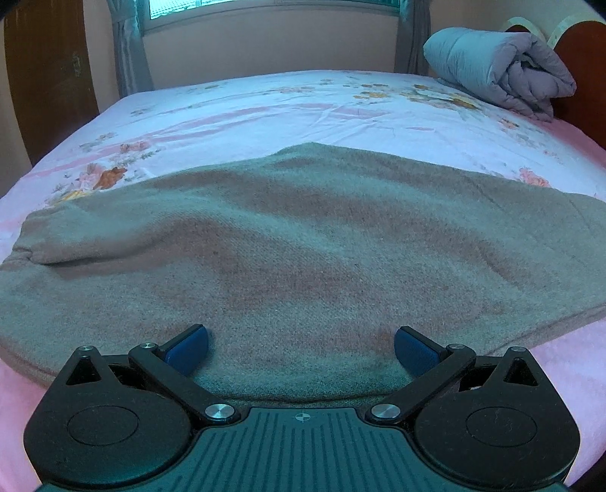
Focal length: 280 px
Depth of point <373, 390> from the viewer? 0.125 meters
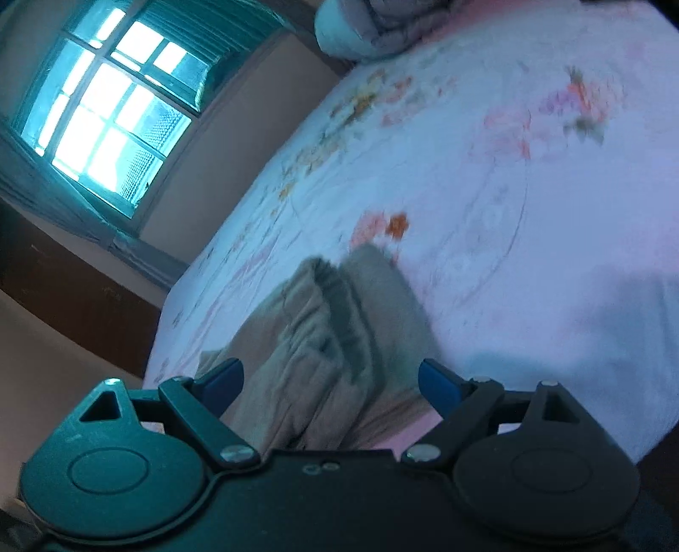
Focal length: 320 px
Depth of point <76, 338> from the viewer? 2.059 meters
